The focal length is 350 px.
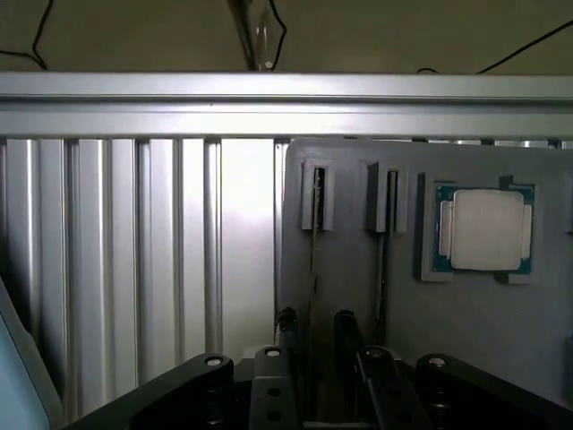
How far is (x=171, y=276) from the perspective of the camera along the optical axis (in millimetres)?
201

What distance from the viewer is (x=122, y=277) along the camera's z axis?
20.0cm

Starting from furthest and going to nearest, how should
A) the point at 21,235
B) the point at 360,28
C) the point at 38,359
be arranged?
the point at 360,28 → the point at 21,235 → the point at 38,359

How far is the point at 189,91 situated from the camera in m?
0.198

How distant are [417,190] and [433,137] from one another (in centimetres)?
3.6

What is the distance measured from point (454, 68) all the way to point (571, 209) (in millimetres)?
1059

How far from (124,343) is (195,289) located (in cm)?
5.1

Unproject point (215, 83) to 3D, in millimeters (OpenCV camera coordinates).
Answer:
(-40, -76, 198)

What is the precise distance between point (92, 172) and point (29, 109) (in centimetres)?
5.2

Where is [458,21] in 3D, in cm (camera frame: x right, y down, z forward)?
(53.6, -61.1, 107.9)

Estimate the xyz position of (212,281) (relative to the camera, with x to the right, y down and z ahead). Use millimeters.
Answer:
(-42, 36, 204)

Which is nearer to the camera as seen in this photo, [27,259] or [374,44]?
[27,259]

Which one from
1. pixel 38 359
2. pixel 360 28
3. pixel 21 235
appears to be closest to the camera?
pixel 38 359

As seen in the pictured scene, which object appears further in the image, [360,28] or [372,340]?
[360,28]

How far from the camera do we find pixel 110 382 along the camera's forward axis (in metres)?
0.200

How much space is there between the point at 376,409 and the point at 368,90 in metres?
0.172

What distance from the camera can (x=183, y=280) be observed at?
0.202 meters

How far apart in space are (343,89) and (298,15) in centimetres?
101.2

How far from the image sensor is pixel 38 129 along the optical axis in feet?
0.643

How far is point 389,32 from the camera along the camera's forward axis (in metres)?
1.070

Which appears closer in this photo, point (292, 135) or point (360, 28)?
point (292, 135)

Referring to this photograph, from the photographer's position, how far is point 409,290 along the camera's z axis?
19.4 centimetres

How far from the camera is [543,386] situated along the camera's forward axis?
0.197 metres
